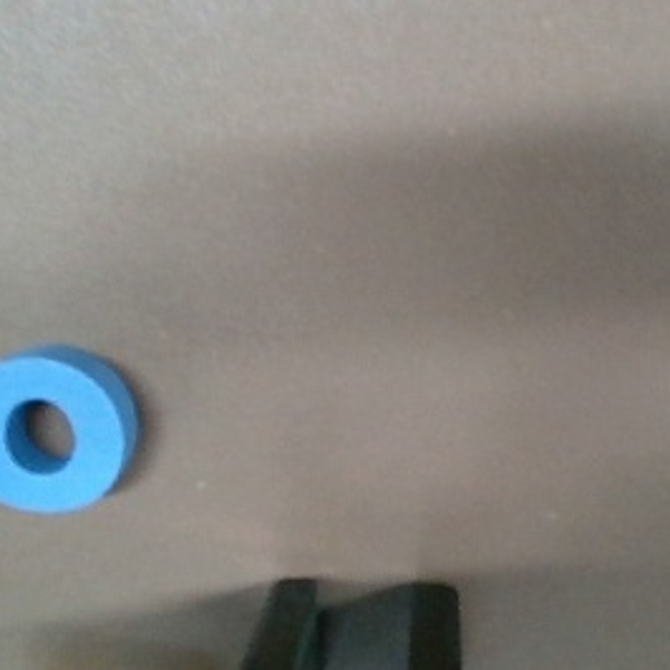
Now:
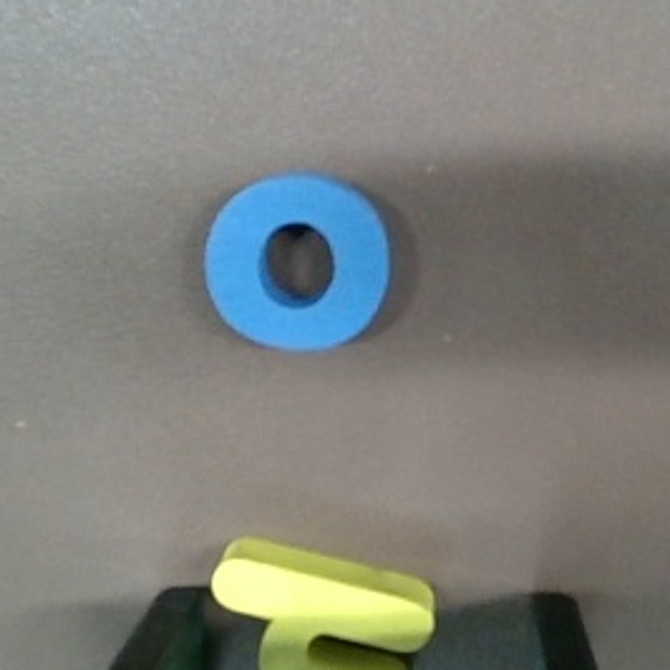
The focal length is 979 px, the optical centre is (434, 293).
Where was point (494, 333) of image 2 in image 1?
[242, 478]
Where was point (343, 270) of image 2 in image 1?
[83, 438]
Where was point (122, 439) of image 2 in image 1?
out of view
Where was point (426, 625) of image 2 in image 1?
out of view
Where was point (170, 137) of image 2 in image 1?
out of view
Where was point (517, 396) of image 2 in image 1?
[271, 533]
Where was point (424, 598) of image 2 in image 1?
out of view
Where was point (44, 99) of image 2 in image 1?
out of view
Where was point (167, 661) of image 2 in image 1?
on the gripper
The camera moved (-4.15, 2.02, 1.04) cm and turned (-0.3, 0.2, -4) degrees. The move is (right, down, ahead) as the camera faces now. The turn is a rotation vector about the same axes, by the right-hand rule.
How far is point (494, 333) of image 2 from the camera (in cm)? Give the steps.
Match in image 1: (242, 478)
Lens distortion: small
With the camera's turn undone = (242, 478) rotated by (0.3, -0.2, 4) degrees = (226, 459)
Shift in x = 226 − 494 = -268 px
Pixels from centre = 226 − 434 = -208 px
Depth = (focal length × move right − pixels from centre × move ahead) ÷ shift = (979 × (-4.15) − (-208) × 1.04) ÷ (-268) = (-4062.85 − (-216.32)) ÷ (-268) = -3846.53 ÷ (-268) = 14.4 cm
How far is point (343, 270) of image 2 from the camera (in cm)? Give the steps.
Match in image 1: (83, 438)
Lens distortion: small
With the camera's turn undone = (83, 438) rotated by (0.3, -0.2, 4) degrees = (70, 408)
Shift in x = 70 − 343 = -273 px
Pixels from centre = 70 − 434 = -364 px
Depth = (focal length × move right − pixels from centre × move ahead) ÷ shift = (979 × (-4.15) − (-364) × 1.04) ÷ (-273) = (-4062.85 − (-378.56)) ÷ (-273) = -3684.29 ÷ (-273) = 13.5 cm
